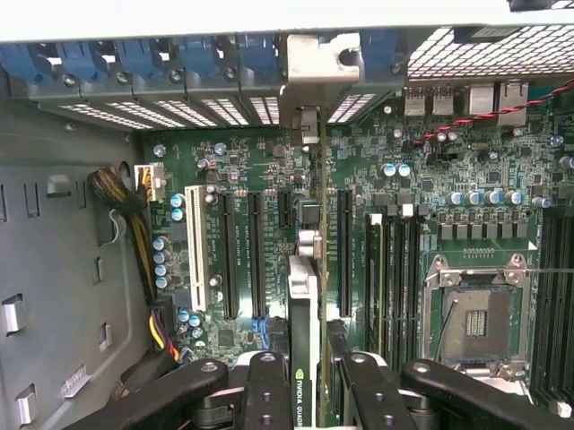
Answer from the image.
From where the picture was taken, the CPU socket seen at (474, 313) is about 10.0 inches away.
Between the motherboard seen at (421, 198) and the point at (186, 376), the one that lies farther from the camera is the motherboard seen at (421, 198).
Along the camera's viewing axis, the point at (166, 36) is 3.6 inches out.
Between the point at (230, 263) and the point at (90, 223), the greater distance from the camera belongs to the point at (230, 263).
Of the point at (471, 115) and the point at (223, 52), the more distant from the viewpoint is the point at (471, 115).
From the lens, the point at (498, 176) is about 9.5 inches away.
